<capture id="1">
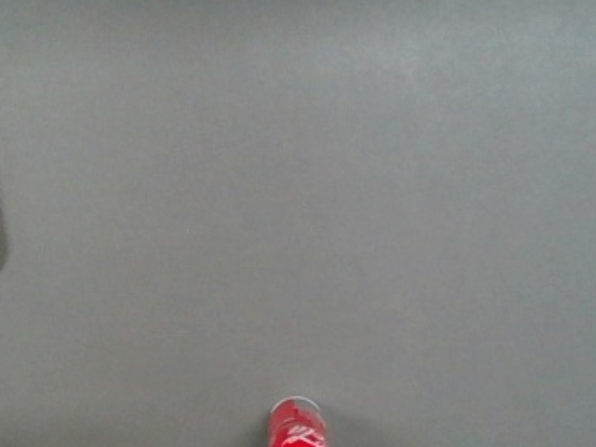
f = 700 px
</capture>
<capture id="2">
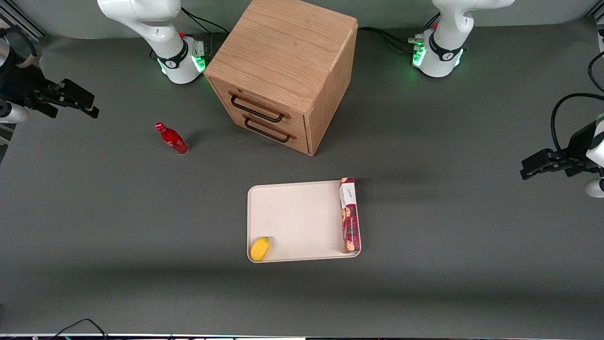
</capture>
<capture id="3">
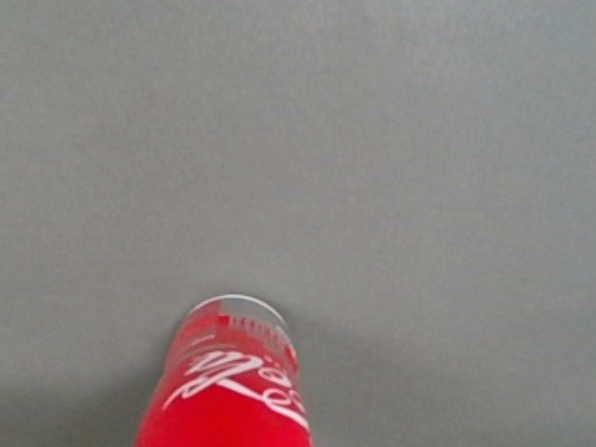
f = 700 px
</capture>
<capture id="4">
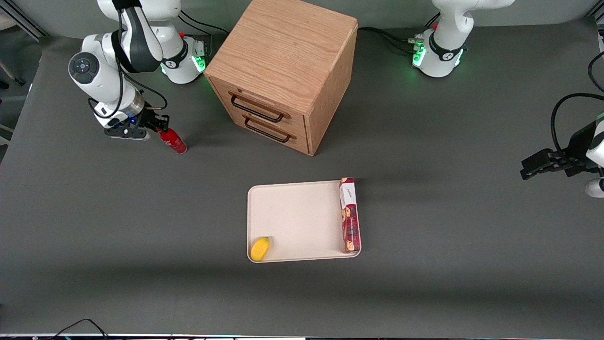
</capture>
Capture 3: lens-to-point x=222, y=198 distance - 29.8 cm
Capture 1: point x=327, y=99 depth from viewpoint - 65.1 cm
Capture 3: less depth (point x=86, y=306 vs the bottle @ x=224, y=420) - The bottle @ x=224, y=420
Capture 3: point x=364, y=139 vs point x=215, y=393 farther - Point x=364, y=139
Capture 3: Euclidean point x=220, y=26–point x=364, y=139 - 7.4 cm
